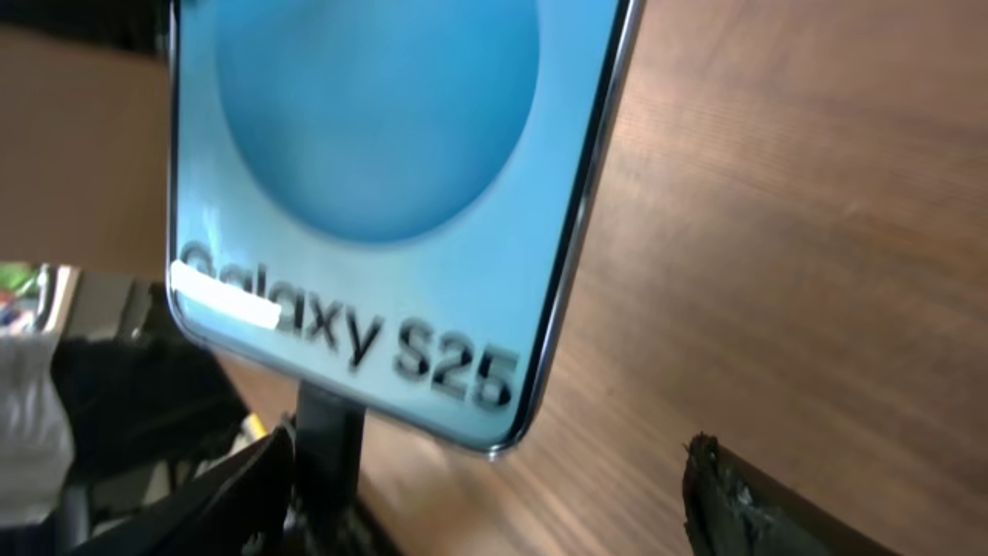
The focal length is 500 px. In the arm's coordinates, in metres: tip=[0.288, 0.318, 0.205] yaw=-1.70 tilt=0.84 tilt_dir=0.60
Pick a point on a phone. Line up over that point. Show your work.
Phone: pixel (389, 124)
Going straight down, the gripper lands at: (730, 396)
Error right in the picture ≈ 0.011 m (as if seen from straight overhead; perspective puts the point's pixel left of the landing spot)
Error up in the picture ≈ 0.050 m
Picture right, in the arm's axes = (cos(yaw), sin(yaw)) = (cos(-1.70), sin(-1.70)) = (-0.129, -0.992)
Picture up, in the arm's axes = (-sin(yaw), cos(yaw)) = (0.992, -0.129)
Move = error right × picture right + error up × picture up = 0.011 × (-0.129, -0.992) + 0.050 × (0.992, -0.129) = (0.048, -0.017) m
New position = tip + move = (0.288, 0.318) + (0.048, -0.017) = (0.336, 0.301) m
Length of the move = √(0.048² + (-0.017)²) = 0.051 m
Lined up to begin with (within 0.02 m)? 0.051 ≥ 0.02, so no
